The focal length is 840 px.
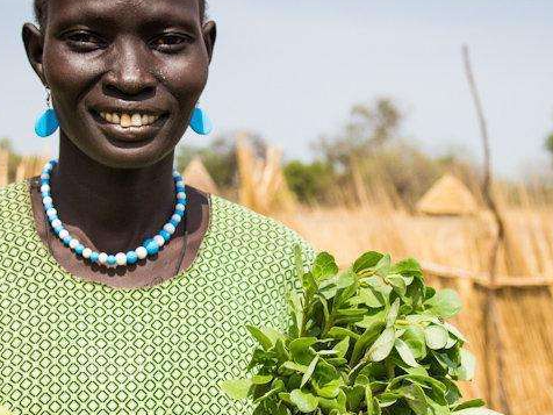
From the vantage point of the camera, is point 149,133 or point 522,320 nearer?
point 149,133

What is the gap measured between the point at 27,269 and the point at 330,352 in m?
0.65

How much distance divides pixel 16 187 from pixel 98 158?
0.27 meters

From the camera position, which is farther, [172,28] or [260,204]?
[260,204]

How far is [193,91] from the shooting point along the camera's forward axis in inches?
69.8

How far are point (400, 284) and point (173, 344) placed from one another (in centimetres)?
47

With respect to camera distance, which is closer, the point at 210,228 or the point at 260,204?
the point at 210,228

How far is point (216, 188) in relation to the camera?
8.73 m

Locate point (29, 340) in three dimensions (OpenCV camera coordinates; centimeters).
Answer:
(-48, 26, 165)

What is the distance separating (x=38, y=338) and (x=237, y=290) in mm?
426

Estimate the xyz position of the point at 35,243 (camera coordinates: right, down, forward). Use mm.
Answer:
(-504, 76, 1770)

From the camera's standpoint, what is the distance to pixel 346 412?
1431mm

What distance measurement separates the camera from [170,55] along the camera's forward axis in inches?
69.0

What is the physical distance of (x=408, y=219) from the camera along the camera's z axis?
7774mm

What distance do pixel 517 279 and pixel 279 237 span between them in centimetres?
587

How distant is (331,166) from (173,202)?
33.8 m

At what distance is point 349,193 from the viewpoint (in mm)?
7763

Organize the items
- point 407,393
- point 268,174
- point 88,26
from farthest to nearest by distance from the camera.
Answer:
point 268,174 > point 88,26 > point 407,393

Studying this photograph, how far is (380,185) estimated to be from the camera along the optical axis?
25.0ft

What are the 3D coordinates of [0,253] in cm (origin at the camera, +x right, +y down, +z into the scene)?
(-57, 10, 174)

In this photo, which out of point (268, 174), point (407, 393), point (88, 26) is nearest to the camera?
point (407, 393)

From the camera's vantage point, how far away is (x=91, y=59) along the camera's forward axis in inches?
67.0

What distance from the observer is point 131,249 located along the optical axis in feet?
6.06
